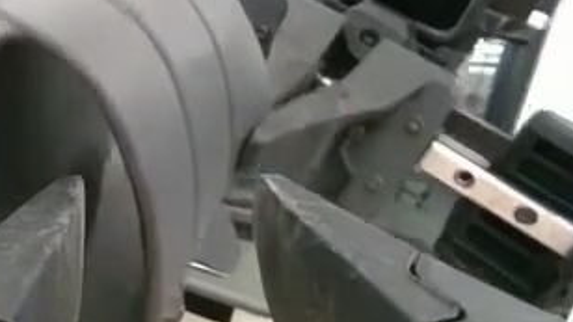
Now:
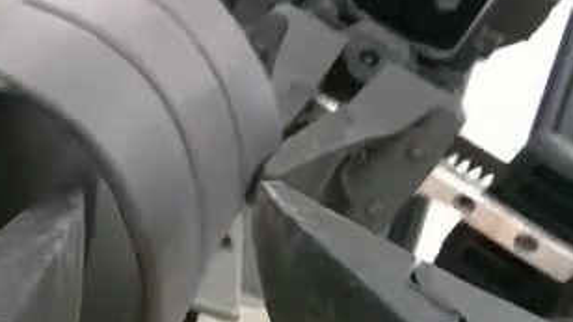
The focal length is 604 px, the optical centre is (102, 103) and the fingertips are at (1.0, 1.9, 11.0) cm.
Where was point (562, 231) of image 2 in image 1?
[561, 204]
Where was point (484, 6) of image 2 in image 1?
out of view
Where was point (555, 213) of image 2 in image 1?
[554, 186]
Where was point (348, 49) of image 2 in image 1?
[348, 28]
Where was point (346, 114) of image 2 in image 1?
[342, 89]
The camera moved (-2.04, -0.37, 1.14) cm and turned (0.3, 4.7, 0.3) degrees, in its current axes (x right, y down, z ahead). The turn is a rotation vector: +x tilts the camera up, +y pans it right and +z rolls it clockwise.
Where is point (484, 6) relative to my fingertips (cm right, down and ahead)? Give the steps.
Match in image 1: out of view, so can't triangulate
Depth by eye ≈ 21.1 cm
Right of the camera ≈ 13.5 cm
Down from the camera ≈ -3.4 cm
Offset = (right, down, depth) - fingertips = (13.5, -3.4, 21.1) - (1.0, 1.9, 11.0) = (12.5, -5.3, 10.1) cm
Would closing now pinch that exact spot? no
